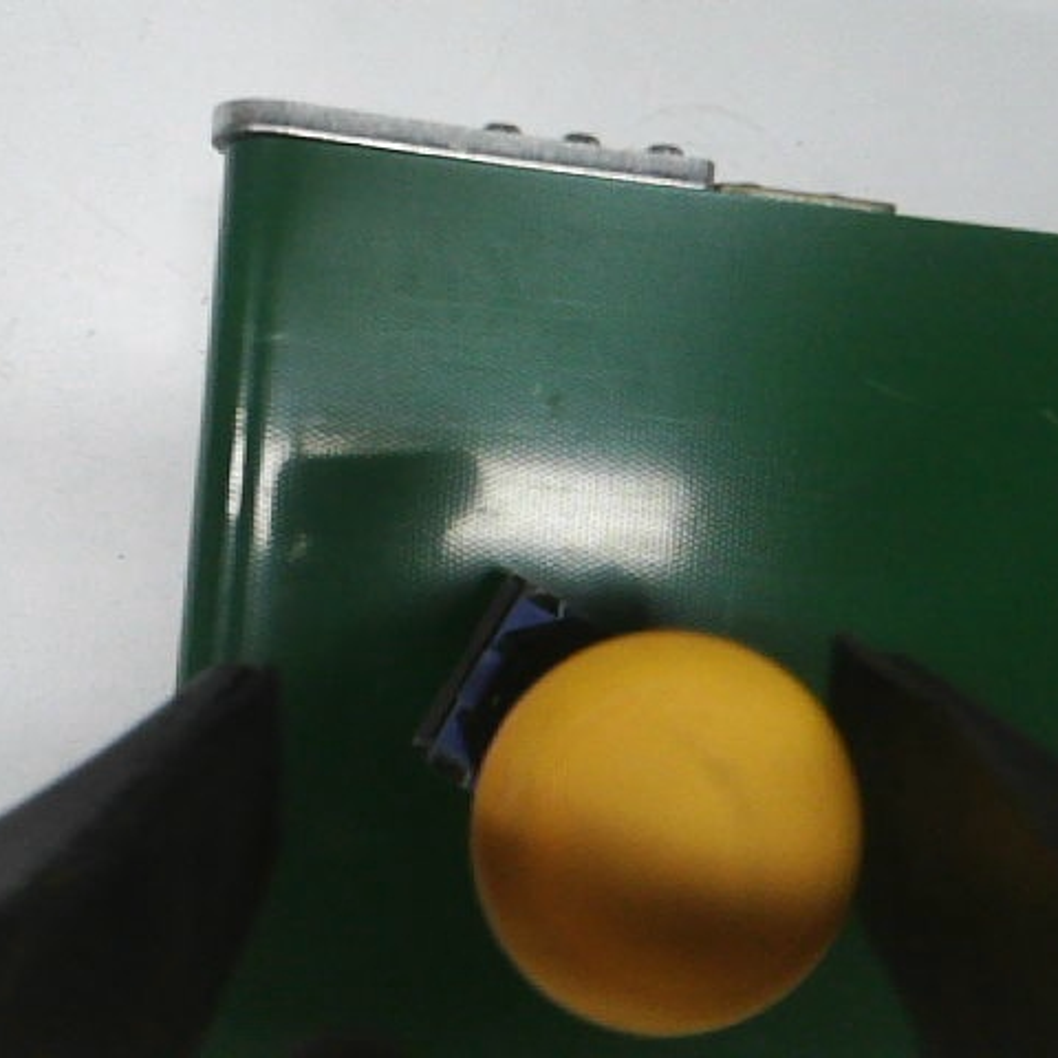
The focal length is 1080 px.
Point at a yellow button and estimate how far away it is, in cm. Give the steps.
Position in the image: (664, 827)
Endpoints: (470, 834), (860, 834)
Apparent size = 860 - 470 = 390 px
Actual size ≈ 4.2 cm
Distance = focal length × actual size / apparent size = 1080 × 4.2 / 390 = 11.6 cm
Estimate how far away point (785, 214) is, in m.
0.184
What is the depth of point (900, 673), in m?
0.115
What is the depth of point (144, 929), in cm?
8.8
